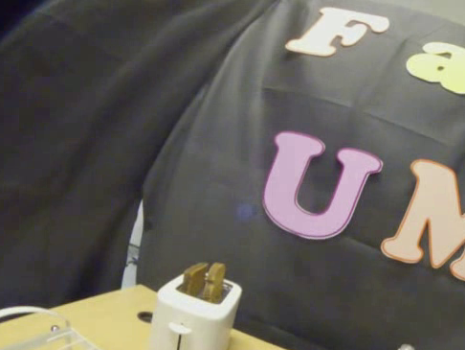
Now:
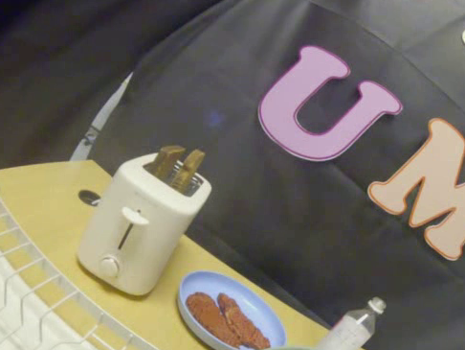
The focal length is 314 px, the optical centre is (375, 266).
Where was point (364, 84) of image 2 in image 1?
[341, 153]
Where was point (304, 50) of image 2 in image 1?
[278, 138]
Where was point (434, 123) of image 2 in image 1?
[417, 165]
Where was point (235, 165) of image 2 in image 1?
[262, 260]
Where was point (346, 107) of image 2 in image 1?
[335, 180]
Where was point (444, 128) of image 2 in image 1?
[427, 167]
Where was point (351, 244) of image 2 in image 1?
[388, 298]
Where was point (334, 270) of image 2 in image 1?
[382, 326]
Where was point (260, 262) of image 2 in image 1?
[315, 335]
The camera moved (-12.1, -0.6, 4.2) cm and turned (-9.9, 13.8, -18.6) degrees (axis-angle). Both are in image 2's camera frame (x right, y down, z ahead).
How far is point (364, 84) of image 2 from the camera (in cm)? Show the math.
In image 1: (341, 153)
Lens distortion: too large to triangulate
Depth: about 72.9 cm
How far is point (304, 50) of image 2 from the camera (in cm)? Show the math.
In image 1: (278, 138)
Lens distortion: too large to triangulate
Depth: about 65.6 cm
